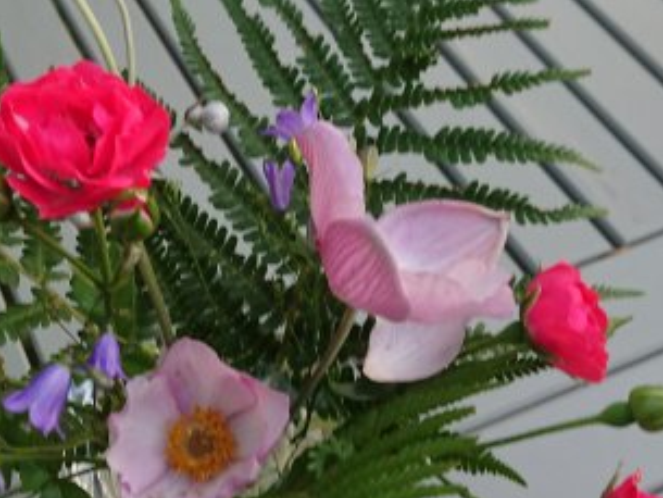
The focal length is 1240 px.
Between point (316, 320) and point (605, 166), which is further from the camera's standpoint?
point (605, 166)

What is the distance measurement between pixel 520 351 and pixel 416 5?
196mm

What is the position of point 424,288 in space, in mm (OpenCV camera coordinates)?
(32, 14, 436)

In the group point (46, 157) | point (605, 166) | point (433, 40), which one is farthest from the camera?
point (605, 166)

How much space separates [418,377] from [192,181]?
25.2 inches

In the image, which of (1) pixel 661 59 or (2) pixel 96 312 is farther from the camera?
(1) pixel 661 59

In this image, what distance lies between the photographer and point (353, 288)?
45cm

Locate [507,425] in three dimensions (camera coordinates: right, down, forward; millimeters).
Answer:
(137, 138, 994)

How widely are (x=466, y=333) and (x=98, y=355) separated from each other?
15cm

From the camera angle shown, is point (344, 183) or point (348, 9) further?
point (348, 9)

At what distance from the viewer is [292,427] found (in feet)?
1.96

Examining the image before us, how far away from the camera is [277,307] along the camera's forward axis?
1.94 ft

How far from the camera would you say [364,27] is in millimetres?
637

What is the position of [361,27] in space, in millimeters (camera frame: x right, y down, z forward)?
(15, -113, 638)

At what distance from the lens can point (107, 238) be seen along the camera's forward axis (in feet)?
1.70

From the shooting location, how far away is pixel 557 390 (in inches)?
40.1

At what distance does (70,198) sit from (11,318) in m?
0.20

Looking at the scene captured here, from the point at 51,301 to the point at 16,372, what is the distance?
0.43 meters

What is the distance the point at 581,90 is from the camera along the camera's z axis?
1.28 meters

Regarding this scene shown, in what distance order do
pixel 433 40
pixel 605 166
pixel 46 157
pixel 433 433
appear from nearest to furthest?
pixel 46 157, pixel 433 433, pixel 433 40, pixel 605 166

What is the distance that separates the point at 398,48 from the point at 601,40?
0.74 m

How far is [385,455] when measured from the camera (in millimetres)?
528

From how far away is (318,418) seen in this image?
61cm
